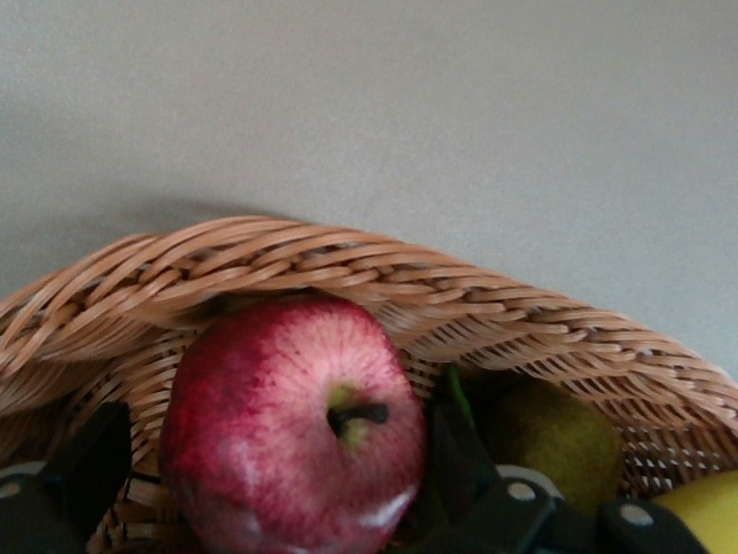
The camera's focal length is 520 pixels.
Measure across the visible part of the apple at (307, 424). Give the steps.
Actual span ≈ 6.9 cm
Edge pixels: (163, 424), (424, 424)
Span in the image = 424 - 163 = 261 px
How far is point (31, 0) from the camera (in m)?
0.174
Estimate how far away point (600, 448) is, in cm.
18.9
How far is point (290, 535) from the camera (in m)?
0.120
